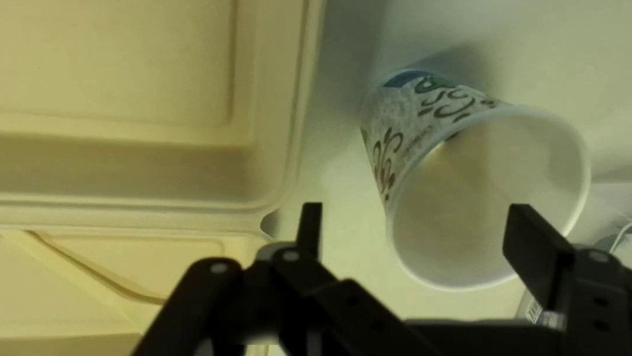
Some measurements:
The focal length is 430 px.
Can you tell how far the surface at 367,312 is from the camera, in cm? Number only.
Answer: 8.9
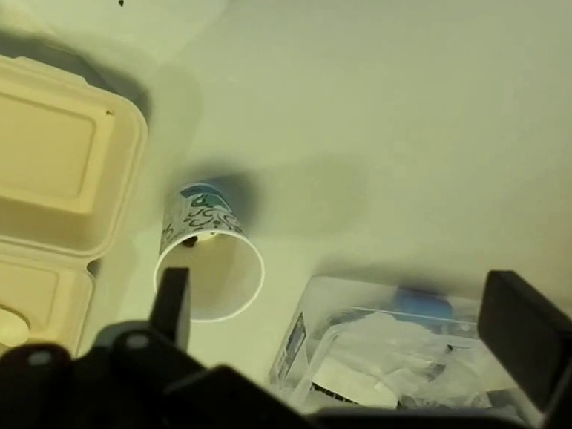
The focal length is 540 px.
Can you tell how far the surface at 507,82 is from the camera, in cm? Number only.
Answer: 52.4
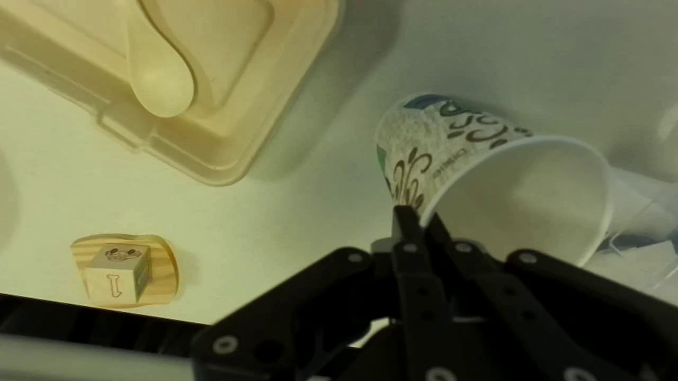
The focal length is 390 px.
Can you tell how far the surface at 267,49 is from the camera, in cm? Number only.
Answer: 23.8
